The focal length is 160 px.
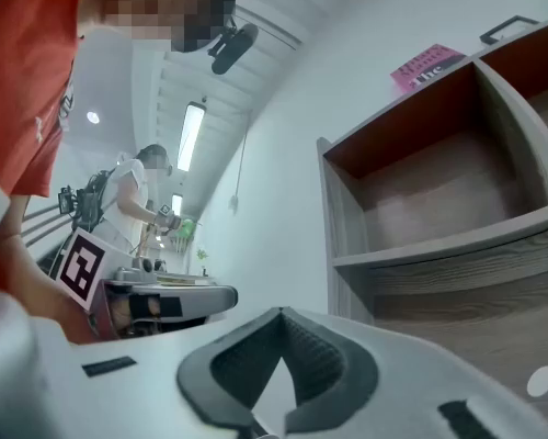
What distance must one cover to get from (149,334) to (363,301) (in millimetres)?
319

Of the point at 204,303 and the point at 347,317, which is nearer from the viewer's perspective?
the point at 204,303

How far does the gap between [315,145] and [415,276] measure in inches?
21.51

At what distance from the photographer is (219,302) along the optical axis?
0.465 ft

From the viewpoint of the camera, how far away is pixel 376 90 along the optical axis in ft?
1.255

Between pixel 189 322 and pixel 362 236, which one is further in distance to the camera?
pixel 362 236

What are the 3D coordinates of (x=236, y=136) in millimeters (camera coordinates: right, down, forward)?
(-529, -1153, 2163)

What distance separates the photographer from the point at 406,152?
268 millimetres

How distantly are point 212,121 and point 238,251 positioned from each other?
2.023 m

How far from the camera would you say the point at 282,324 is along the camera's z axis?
0.317 ft

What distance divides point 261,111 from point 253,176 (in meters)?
0.795

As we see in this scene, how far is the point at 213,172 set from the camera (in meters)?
3.157

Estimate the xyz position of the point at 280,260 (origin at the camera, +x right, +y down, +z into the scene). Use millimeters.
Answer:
(23, 158, 622)

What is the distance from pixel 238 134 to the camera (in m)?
2.088

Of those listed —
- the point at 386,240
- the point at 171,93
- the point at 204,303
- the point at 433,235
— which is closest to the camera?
the point at 204,303

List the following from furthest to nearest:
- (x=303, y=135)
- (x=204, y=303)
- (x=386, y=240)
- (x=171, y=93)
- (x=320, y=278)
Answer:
(x=171, y=93), (x=303, y=135), (x=320, y=278), (x=386, y=240), (x=204, y=303)

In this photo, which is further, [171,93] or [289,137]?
[171,93]

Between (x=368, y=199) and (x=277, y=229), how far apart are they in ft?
1.336

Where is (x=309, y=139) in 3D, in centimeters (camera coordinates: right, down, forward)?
(14.4, -32.9, 64.1)

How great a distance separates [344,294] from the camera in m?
0.234

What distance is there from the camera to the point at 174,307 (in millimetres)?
126

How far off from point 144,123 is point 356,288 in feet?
9.092

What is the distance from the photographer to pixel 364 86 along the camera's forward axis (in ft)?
1.402
